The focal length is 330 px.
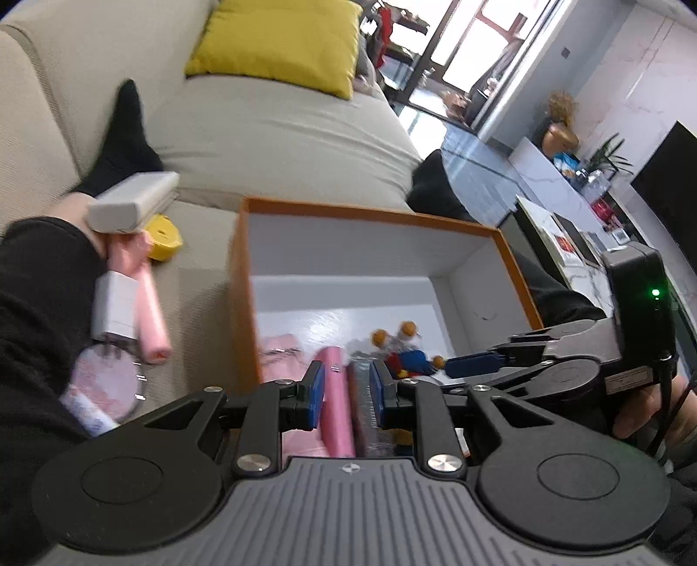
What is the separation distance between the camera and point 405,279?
1.330 feet

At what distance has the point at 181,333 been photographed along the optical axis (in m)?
0.259

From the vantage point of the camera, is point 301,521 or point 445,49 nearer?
point 301,521

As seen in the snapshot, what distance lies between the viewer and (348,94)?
0.698 meters

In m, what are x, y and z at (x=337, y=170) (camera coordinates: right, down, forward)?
(-0.024, -0.196, 0.506)

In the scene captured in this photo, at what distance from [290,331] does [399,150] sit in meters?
0.499

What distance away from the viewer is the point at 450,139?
2120mm

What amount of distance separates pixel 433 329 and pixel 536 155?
89.27 inches

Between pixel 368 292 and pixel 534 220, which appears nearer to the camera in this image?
pixel 368 292

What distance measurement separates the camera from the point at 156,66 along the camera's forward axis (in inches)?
16.24

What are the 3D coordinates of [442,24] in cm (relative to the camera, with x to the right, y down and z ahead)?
(59.6, -174.5, 152.7)

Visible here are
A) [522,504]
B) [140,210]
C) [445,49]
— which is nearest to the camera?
[522,504]

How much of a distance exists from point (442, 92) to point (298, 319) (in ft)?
9.891

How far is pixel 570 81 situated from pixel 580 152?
662 millimetres

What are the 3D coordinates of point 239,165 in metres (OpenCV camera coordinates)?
(-0.165, -0.181, 0.427)

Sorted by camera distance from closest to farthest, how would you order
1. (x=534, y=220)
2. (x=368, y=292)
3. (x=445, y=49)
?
(x=368, y=292), (x=534, y=220), (x=445, y=49)

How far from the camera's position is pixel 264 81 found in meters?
0.640

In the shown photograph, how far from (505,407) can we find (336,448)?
0.467 feet

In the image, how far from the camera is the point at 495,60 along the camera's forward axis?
2191 mm

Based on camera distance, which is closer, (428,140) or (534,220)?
(534,220)

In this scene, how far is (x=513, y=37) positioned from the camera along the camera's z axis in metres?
2.001

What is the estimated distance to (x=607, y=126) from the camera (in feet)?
4.570

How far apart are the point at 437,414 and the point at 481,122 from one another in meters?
2.721
